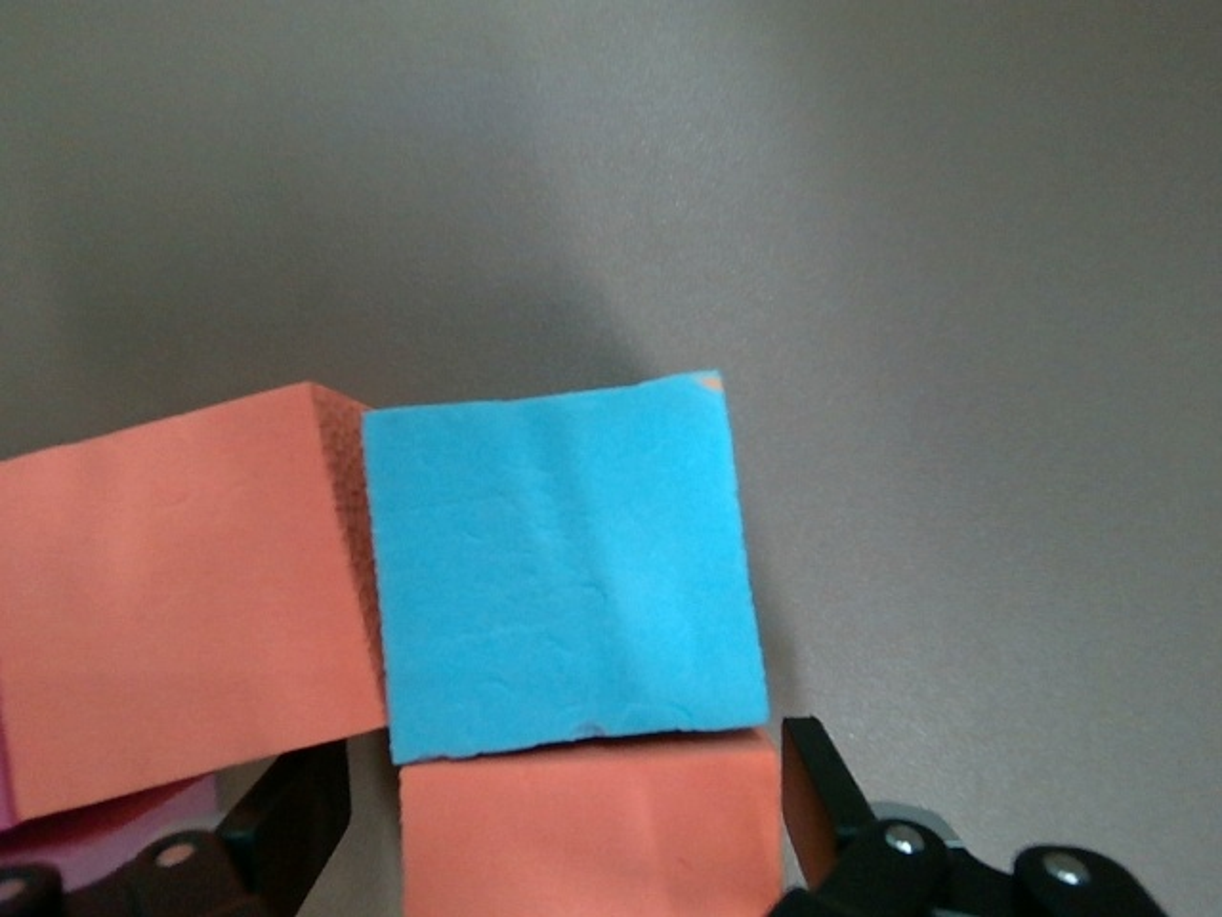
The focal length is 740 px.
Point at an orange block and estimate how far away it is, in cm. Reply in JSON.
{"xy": [594, 831], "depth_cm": 11.8}
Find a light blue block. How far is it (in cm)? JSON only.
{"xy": [554, 574], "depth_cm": 12.2}
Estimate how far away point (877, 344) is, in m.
0.187
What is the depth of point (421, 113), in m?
0.196
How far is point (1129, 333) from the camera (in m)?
0.186
